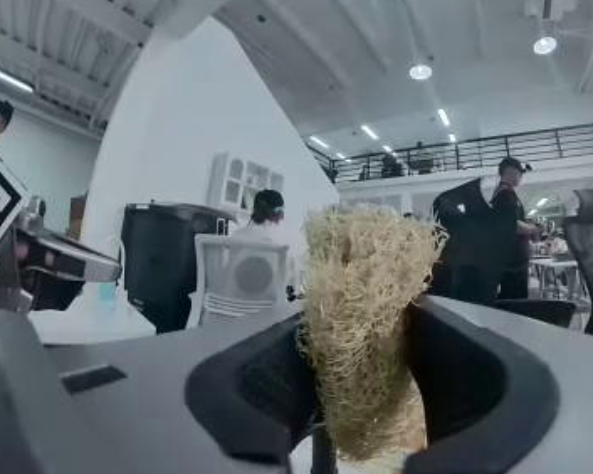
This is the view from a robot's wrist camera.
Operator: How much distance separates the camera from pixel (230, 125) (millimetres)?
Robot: 3197 millimetres
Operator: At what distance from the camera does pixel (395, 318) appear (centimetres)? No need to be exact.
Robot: 10 centimetres
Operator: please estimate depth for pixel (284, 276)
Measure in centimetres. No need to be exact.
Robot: 135 centimetres
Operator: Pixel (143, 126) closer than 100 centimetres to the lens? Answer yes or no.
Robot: No
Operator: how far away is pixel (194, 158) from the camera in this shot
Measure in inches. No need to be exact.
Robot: 113 inches
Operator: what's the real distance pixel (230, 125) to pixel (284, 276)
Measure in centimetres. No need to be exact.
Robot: 258 centimetres
